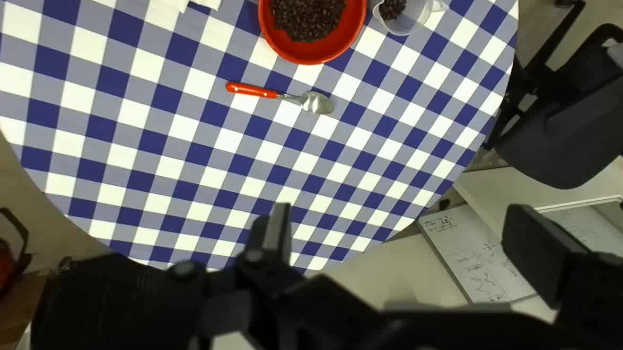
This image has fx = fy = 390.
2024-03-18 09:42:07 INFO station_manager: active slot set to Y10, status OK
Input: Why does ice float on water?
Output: Ice is less dense than liquid water.
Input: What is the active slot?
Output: Y10
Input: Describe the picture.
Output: A gripper hangs over a table with a blue and white checkered cloth, on which there are a red bowl of dark beans, a clear cup holding more of them, and a spoon with an orange-red handle.
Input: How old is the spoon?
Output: Can't tell from the photo.
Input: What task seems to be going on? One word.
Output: Scooping
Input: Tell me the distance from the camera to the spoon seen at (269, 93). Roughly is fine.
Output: 0.67 m
